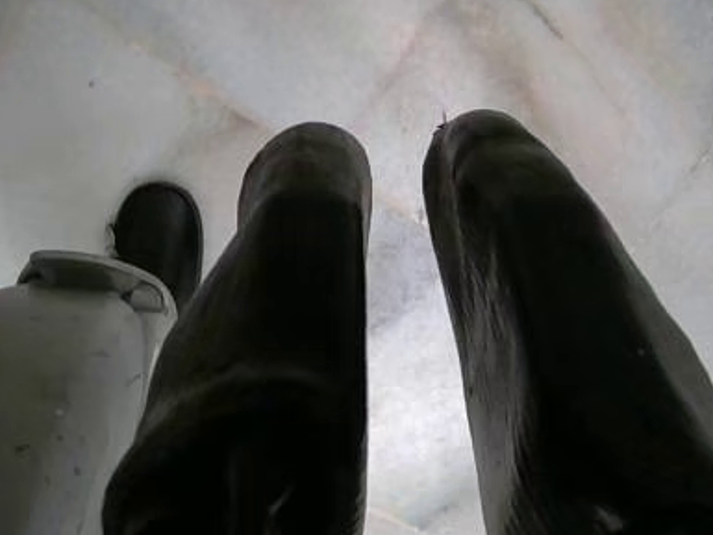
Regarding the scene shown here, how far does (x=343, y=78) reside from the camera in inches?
25.11

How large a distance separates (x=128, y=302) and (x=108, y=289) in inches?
0.46

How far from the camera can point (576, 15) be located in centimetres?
66.2

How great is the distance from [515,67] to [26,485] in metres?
0.586

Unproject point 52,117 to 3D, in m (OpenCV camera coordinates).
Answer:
(-0.246, -0.122, 0.615)

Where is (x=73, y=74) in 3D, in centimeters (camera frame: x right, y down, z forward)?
(-22.9, -15.7, 61.2)

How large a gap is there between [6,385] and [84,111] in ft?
1.600

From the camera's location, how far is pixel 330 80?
0.637m

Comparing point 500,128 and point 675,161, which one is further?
point 675,161

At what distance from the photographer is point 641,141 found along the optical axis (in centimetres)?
68.5

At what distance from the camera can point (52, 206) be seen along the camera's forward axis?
2.069 feet

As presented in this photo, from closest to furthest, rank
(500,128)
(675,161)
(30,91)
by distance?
(500,128)
(30,91)
(675,161)

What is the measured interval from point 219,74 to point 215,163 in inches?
2.91

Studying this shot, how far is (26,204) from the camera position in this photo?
62.8 centimetres

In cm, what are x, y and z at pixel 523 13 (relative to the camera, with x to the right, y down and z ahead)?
(14.8, -22.5, 65.4)

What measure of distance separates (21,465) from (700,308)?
709 millimetres

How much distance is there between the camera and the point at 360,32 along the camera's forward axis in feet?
2.103

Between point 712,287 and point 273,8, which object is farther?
point 712,287

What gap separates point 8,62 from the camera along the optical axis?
60.7cm

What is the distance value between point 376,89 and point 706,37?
317 millimetres

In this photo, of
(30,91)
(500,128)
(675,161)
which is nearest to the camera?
(500,128)

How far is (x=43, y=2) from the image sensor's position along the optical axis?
61.3 cm
